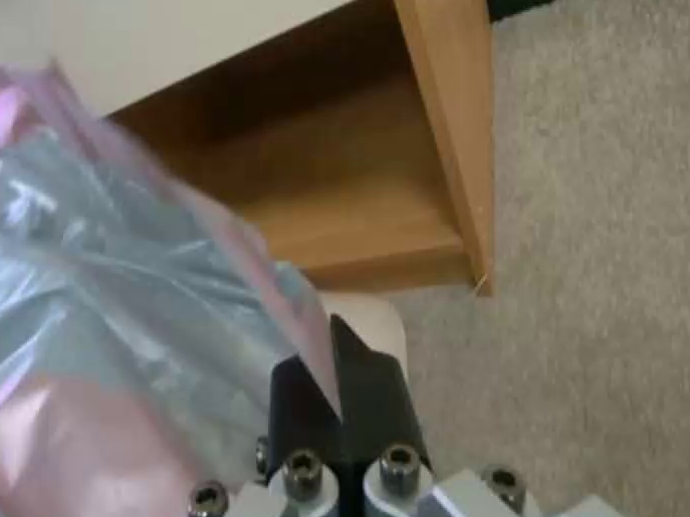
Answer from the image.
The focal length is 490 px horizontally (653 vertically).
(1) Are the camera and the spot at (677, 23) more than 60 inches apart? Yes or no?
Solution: No
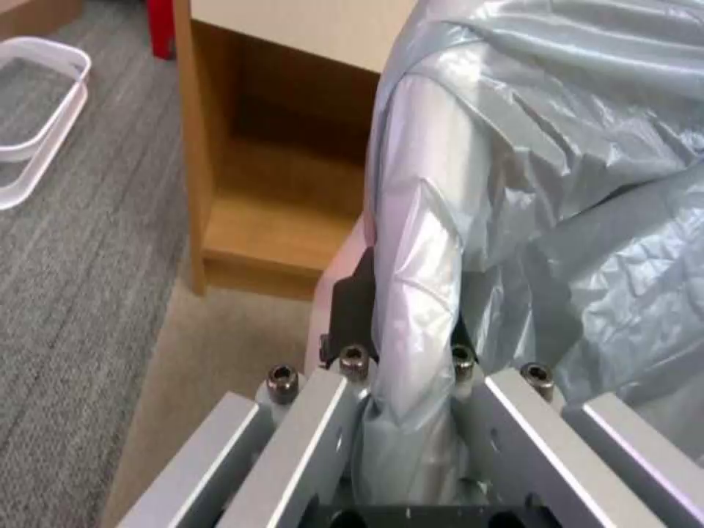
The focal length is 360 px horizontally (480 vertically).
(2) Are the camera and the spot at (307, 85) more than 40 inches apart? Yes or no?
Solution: No
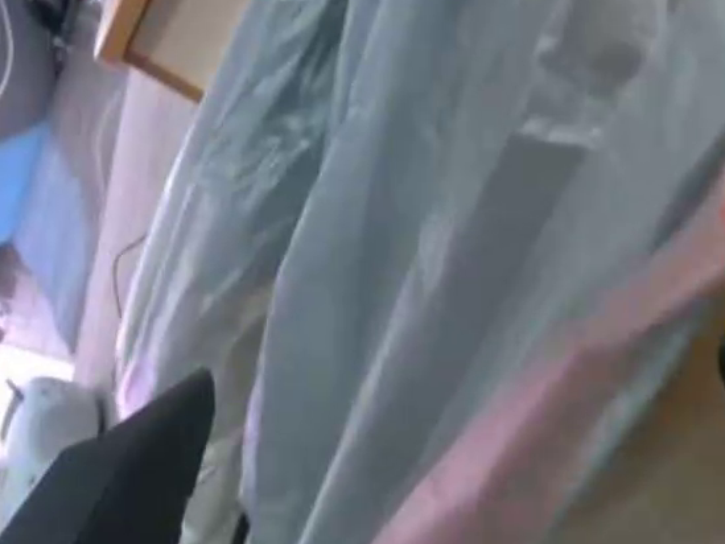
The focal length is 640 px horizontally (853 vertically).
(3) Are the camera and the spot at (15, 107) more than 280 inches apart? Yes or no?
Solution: No
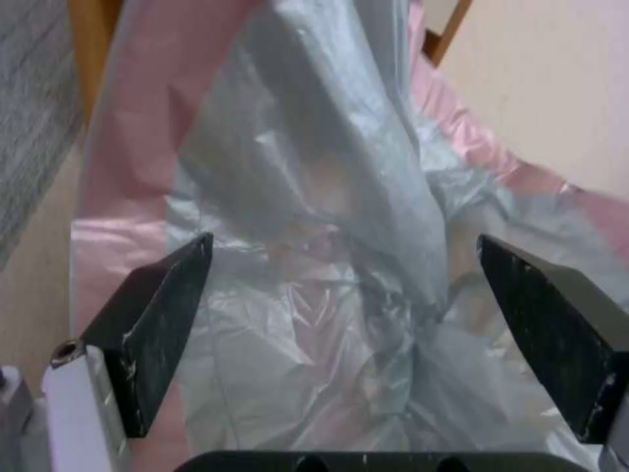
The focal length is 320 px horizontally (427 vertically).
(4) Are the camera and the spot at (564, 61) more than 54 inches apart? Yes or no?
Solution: No
